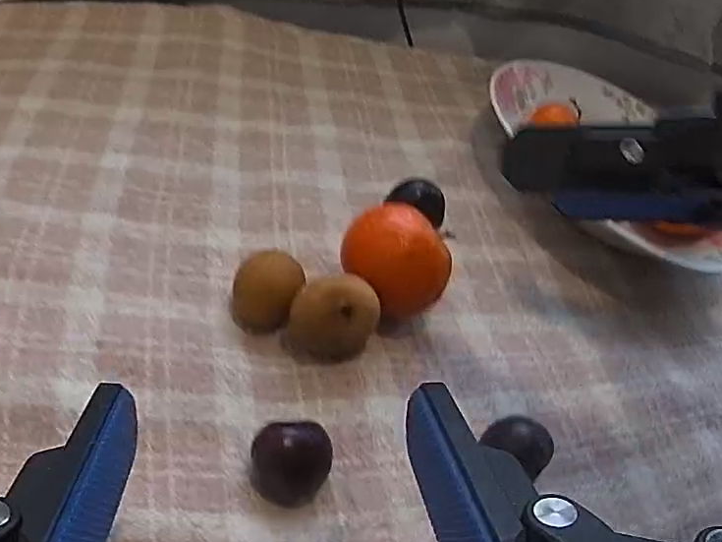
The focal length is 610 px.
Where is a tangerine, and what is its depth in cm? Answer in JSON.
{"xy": [395, 249], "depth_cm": 19.9}
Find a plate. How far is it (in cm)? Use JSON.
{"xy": [527, 85], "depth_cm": 33.8}
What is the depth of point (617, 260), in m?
0.277
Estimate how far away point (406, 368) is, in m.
0.203
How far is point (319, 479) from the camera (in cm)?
16.1
